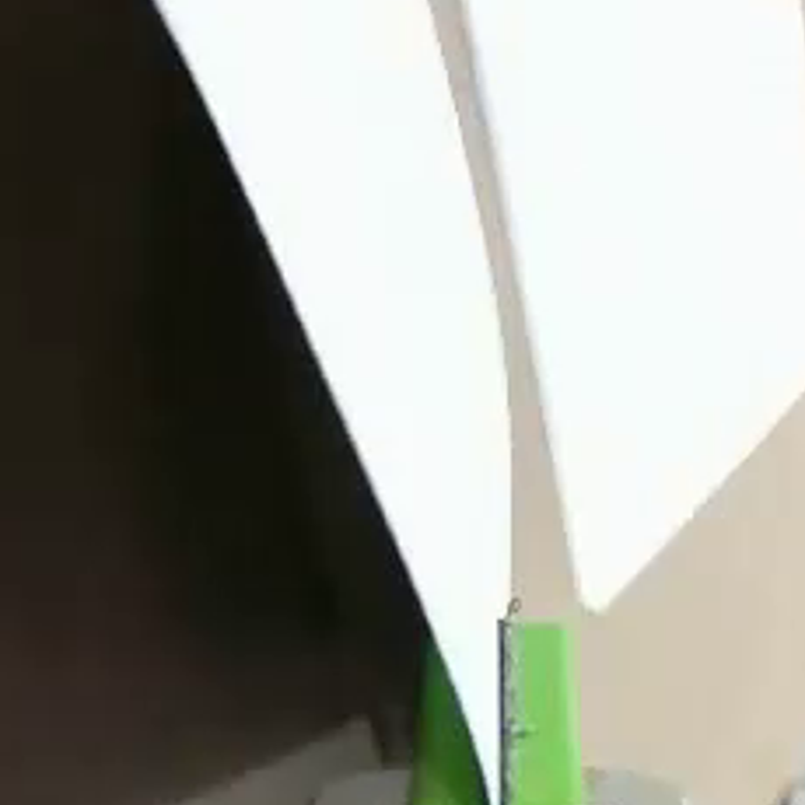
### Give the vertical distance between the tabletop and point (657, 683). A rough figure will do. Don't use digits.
zero millimetres

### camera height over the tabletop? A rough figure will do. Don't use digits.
two hundred sixteen millimetres

